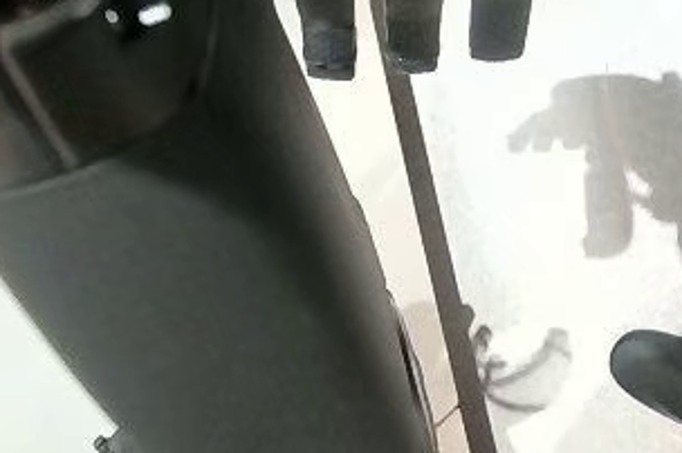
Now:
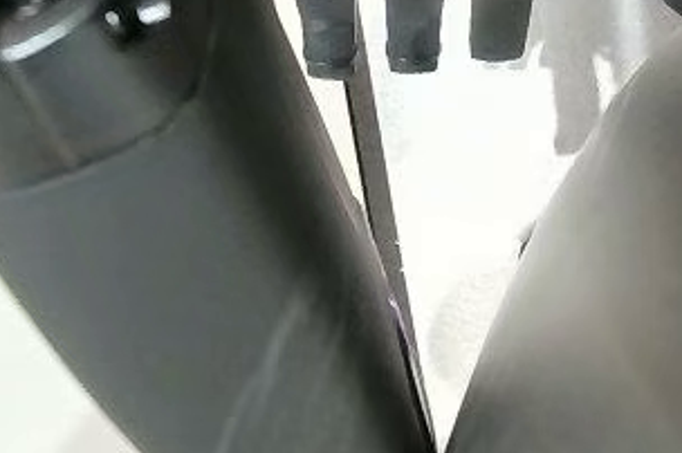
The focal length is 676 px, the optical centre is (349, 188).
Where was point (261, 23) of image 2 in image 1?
on the gripper
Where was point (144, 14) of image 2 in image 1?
on the gripper
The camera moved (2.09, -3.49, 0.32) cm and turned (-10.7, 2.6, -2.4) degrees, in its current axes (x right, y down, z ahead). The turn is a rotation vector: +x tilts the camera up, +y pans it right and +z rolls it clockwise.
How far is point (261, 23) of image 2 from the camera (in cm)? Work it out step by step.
Match in image 1: it moves with the camera, so can't triangulate
Estimated depth ~ 6.0 cm
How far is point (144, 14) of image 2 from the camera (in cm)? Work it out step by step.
Match in image 1: it moves with the camera, so can't triangulate
Estimated depth ~ 5.1 cm
